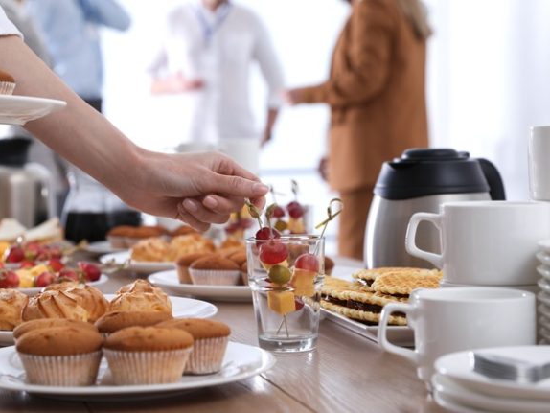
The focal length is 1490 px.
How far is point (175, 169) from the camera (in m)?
1.60
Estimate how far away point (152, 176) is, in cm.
161.9
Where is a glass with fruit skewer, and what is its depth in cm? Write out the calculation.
Location: (286, 288)
Edge pixels: (283, 235), (289, 352)
Size in pixels = sqrt((289 - 283)**2 + (352 - 235)**2) = 117 px
True size ~ 10.3 cm
Depth = focal length * true size / size in pixels = 1490 * 10.3 / 117 = 131.2 cm
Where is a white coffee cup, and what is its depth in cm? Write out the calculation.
Location: (461, 323)
Edge pixels: (378, 334), (534, 309)
Size in pixels = sqrt((534 - 378)**2 + (334 - 309)**2) = 158 px
True size ~ 11.7 cm
Depth = focal length * true size / size in pixels = 1490 * 11.7 / 158 = 110.3 cm
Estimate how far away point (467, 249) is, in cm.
121.3
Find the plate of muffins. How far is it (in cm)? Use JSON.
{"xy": [115, 358], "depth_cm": 110.9}
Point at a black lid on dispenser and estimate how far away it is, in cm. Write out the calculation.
Location: (430, 174)
Edge pixels: (377, 180), (483, 171)
Size in pixels = sqrt((483 - 377)**2 + (180 - 171)**2) = 106 px
True size ~ 12.2 cm
Depth = focal length * true size / size in pixels = 1490 * 12.2 / 106 = 171.5 cm
